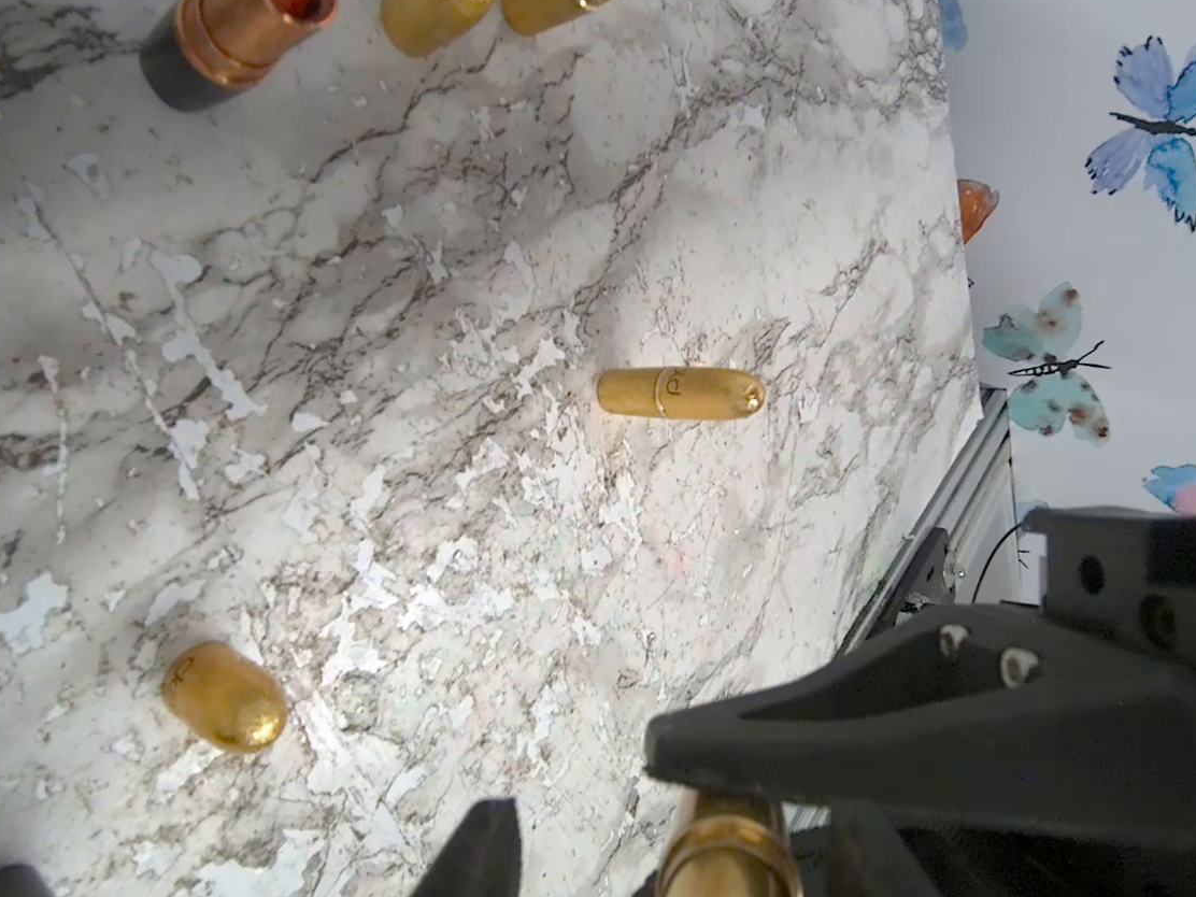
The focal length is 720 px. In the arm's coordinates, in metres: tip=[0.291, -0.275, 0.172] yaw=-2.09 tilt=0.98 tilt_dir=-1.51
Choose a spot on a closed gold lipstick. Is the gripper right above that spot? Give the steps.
Closed gold lipstick: pixel (677, 395)
Where the gripper would land: (220, 625)
Offset right in the picture ≈ 0.136 m
Offset up in the picture ≈ 0.060 m
Picture right, in the arm's axes = (cos(yaw), sin(yaw)) = (cos(-2.09), sin(-2.09)) = (-0.496, -0.868)
Picture up, in the arm's axes = (-sin(yaw), cos(yaw)) = (0.868, -0.496)
Move = offset right × picture right + offset up × picture up = 0.136 × (-0.496, -0.868) + 0.060 × (0.868, -0.496) = (-0.015, -0.148) m
Goal = tip + move = (0.291, -0.275) + (-0.015, -0.148) = (0.276, -0.423) m
Length of the move = √((-0.015)² + (-0.148)²) = 0.149 m
Lined up (within 0.02 m)? 0.149 ≥ 0.02, so no
